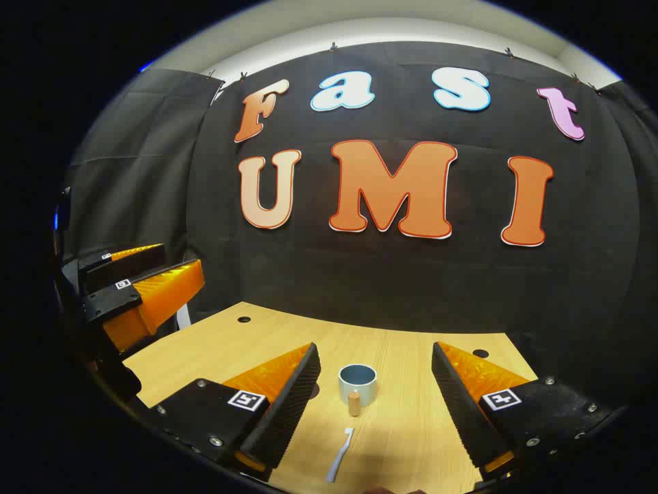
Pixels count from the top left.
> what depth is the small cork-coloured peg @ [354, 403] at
0.287m
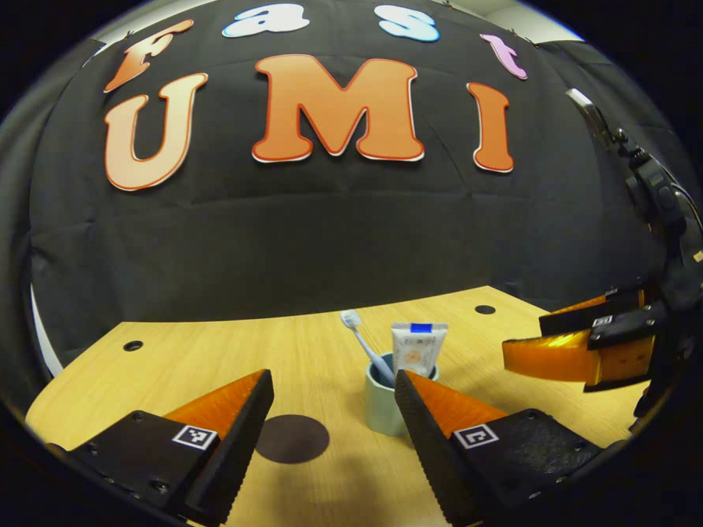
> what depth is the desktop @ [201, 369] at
0.369m
